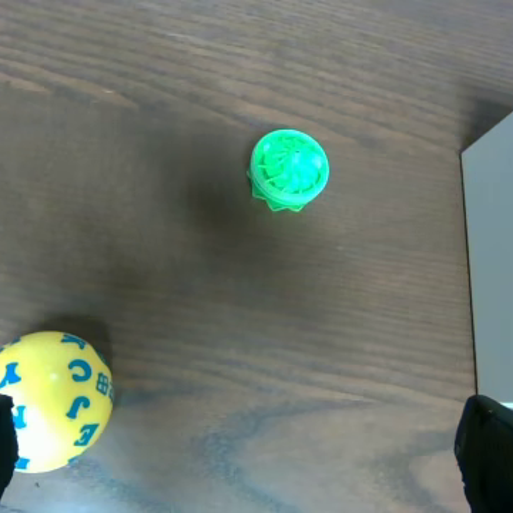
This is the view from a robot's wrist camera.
**What distance lies between the yellow ball and the tips of the gripper in cm? Leave out the unit.**
13.7

